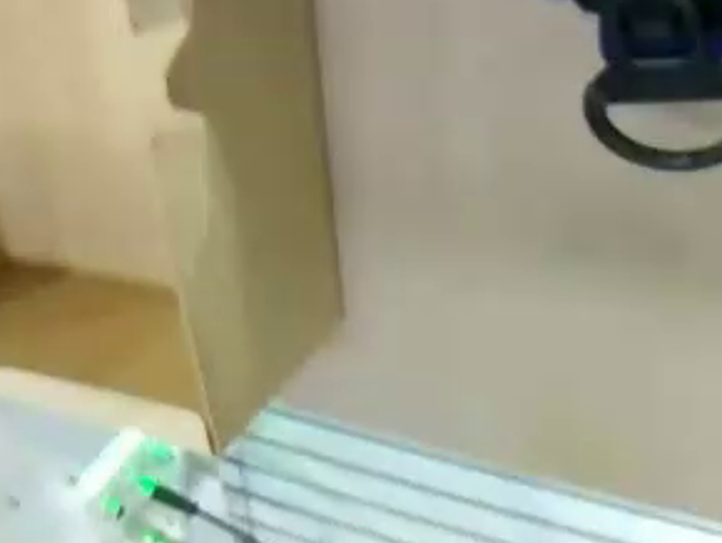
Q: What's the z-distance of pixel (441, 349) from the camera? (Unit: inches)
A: 12.9 inches.
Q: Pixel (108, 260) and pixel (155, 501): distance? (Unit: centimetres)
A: 30.1 centimetres.
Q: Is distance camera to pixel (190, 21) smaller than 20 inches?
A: Yes.
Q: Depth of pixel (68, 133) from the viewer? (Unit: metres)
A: 0.362 metres.
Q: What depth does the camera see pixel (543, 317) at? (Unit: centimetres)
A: 30.4 centimetres.
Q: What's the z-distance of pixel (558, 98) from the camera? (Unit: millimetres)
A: 266 millimetres.
